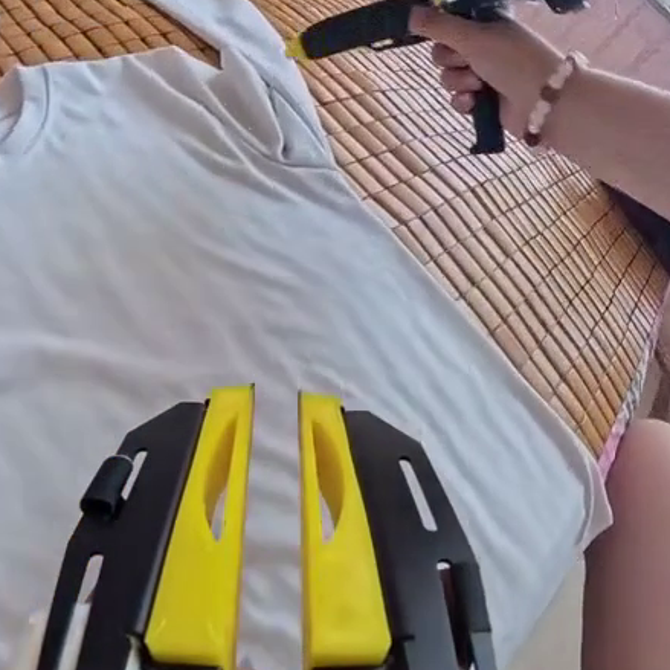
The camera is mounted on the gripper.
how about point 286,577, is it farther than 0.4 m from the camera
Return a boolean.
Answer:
False
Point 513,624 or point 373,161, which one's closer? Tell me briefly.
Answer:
Point 513,624 is nearer the lens.
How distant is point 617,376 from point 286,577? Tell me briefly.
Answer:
Around 0.432 m.
